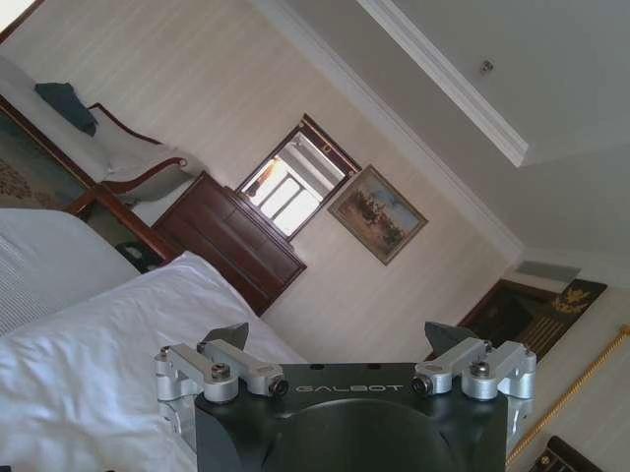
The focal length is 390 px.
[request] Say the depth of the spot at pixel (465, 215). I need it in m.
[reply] 3.84 metres or so.
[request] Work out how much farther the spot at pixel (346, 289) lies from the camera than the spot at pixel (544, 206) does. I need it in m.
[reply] 0.73 metres behind.
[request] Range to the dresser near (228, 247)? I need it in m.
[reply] Estimated at 3.19 metres.
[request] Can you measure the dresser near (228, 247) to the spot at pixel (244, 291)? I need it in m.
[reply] Roughly 0.39 metres.
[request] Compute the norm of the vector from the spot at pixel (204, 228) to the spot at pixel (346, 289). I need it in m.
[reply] About 1.47 metres.
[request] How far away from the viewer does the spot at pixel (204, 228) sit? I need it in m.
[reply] Somewhere near 3.16 metres.
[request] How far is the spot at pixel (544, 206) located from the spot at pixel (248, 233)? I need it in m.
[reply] My estimate is 2.37 metres.
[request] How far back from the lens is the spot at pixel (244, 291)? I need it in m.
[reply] Maybe 3.23 metres.
